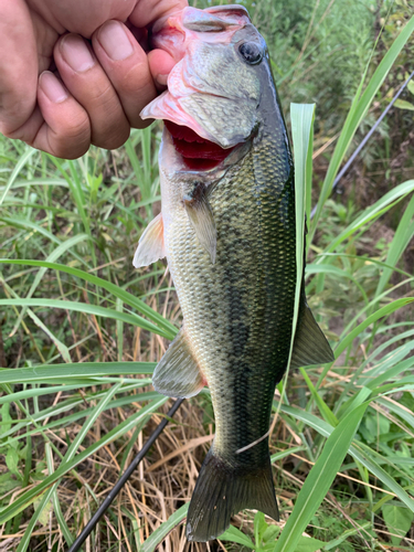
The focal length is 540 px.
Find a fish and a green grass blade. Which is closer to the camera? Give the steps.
Fish: pixel (226, 253), depth ≈ 27.1 cm
Green grass blade: pixel (300, 192), depth ≈ 22.8 cm
Compare the depths: 22.8 < 27.1
Closer: green grass blade
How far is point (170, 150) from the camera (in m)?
0.282
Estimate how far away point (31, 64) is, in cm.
28.2
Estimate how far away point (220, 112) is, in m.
0.272
